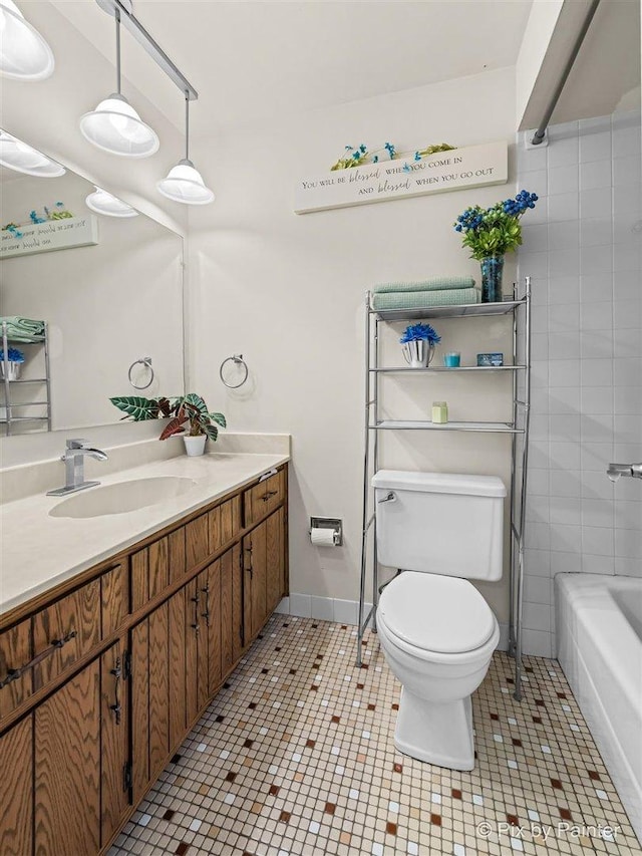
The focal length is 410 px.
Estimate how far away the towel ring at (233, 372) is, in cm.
221.3
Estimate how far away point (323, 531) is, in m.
2.12
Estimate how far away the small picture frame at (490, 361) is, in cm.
177.1
